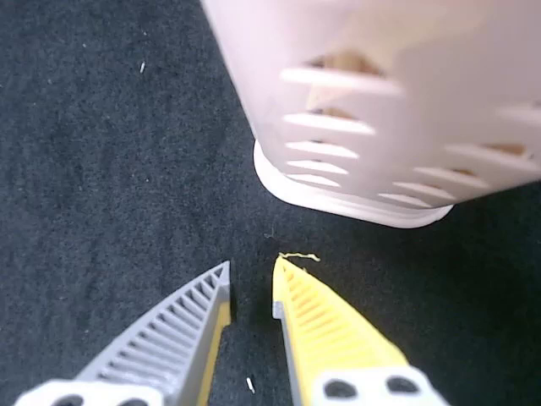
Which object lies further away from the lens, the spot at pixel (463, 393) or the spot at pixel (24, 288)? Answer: The farther one is the spot at pixel (24, 288).
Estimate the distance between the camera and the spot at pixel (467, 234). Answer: Roughly 14.3cm from the viewpoint.
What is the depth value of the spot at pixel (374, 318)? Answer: Looks like 14.4cm.
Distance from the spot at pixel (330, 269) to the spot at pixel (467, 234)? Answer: Around 5.2cm.
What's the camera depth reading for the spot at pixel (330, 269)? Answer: Estimated at 14.8cm.
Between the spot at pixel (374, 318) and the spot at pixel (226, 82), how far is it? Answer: The distance is about 11.0cm.
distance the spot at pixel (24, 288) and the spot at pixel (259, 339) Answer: 10.0cm or so.
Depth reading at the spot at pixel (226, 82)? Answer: Around 16.1cm.
